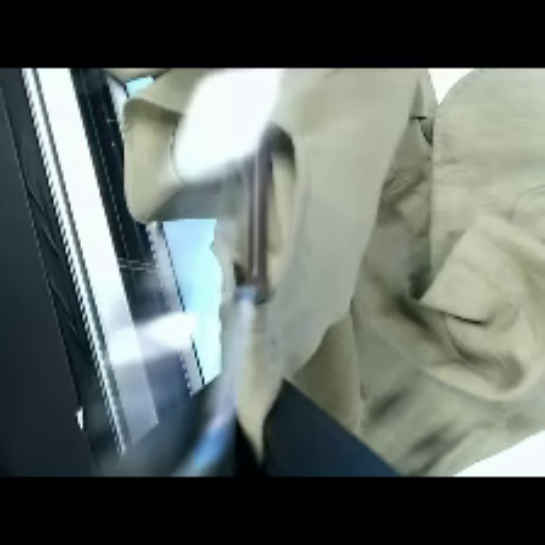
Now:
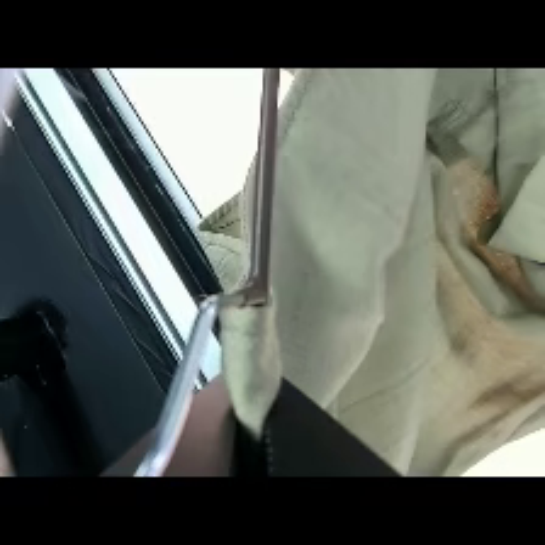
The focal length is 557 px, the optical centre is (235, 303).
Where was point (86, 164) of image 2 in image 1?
[56, 107]
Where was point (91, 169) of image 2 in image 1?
[59, 113]
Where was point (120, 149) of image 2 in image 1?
[95, 106]
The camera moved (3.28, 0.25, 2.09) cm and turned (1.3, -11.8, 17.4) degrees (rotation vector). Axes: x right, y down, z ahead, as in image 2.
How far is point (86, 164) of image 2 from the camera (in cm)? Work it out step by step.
Match in image 1: (56, 107)
Lens distortion: small
With the camera's turn undone = (56, 107) rotated by (-1.3, 11.8, -17.4) degrees = (131, 173)
Shift in x = 131 - 86 = 45 px
Pixels from centre = 131 - 235 = -104 px
Depth = (focal length * move right - pixels from centre * move ahead) / shift = (557 * 3.28 - (-104) * 2.09) / 45 = (1826.96 - (-217.36)) / 45 = 2044.32 / 45 = 45.4 cm
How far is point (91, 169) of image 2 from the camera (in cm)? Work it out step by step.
Match in image 1: (59, 113)
Lens distortion: small
With the camera's turn undone = (59, 113) rotated by (-1.3, 11.8, -17.4) degrees = (135, 177)
Shift in x = 135 - 91 = 44 px
Pixels from centre = 135 - 235 = -100 px
Depth = (focal length * move right - pixels from centre * move ahead) / shift = (557 * 3.28 - (-100) * 2.09) / 44 = (1826.96 - (-209)) / 44 = 2035.96 / 44 = 46.3 cm
